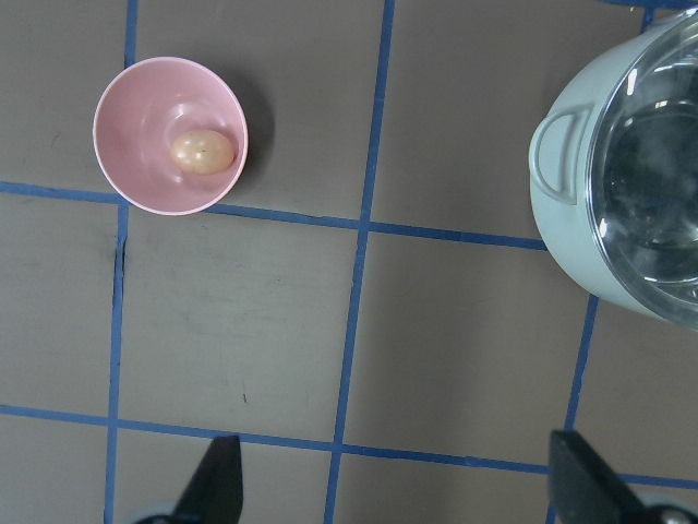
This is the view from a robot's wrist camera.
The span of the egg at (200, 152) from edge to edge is 0.058 m.
